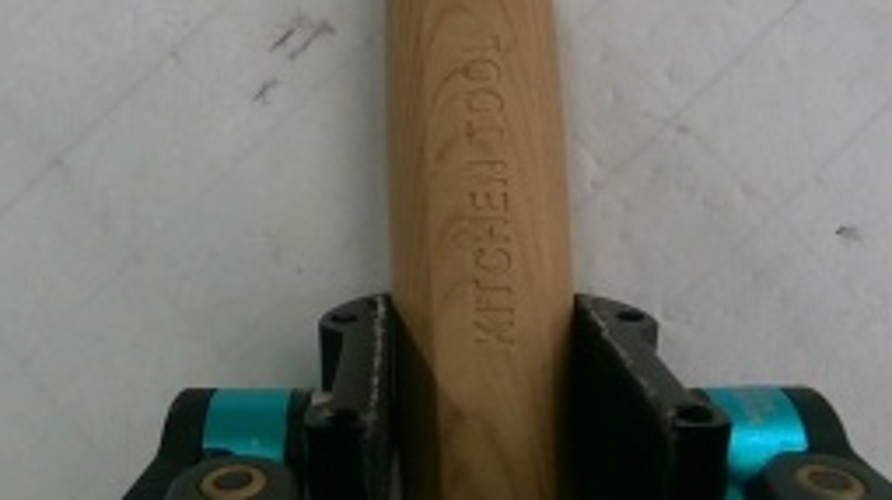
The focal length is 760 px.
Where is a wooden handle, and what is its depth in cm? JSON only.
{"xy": [480, 253], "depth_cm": 8.9}
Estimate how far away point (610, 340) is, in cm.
7.8
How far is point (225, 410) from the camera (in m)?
0.076
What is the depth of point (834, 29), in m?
0.105
